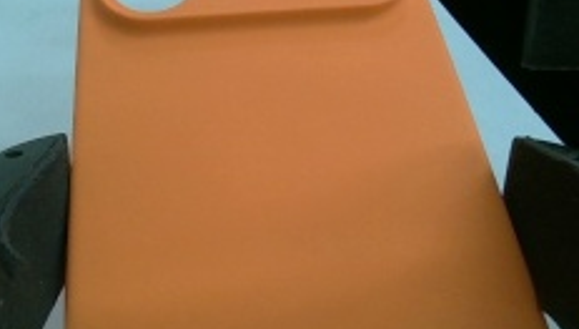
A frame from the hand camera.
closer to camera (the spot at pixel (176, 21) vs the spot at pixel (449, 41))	the spot at pixel (176, 21)
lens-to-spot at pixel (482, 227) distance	85 mm
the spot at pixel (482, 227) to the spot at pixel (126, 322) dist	54 mm
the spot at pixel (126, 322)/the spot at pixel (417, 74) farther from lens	the spot at pixel (417, 74)
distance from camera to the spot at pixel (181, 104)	90 mm
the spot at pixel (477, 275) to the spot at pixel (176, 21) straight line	64 mm
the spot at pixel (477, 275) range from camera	81 mm
